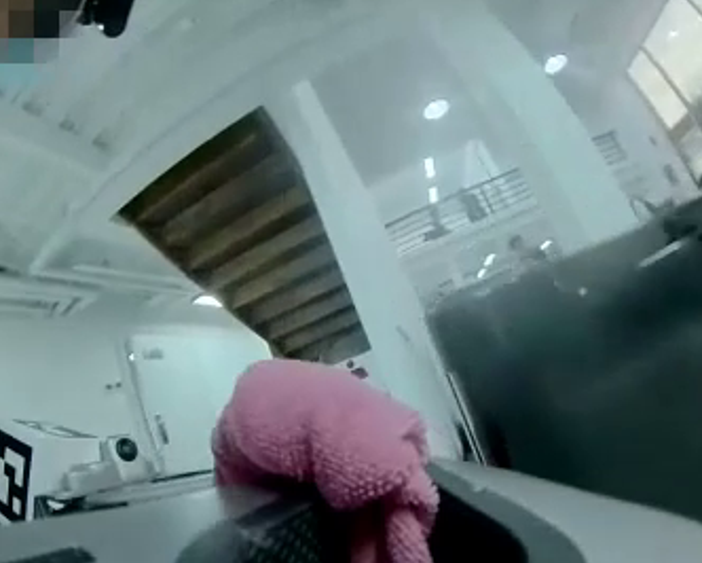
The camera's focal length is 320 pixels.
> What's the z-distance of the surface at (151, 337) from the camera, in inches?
134.7
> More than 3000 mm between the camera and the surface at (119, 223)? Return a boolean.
False
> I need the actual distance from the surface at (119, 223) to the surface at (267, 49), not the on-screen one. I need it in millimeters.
1550
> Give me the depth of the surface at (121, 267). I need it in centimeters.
257.4
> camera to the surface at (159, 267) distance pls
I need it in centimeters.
294.2
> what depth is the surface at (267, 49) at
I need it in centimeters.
138.9
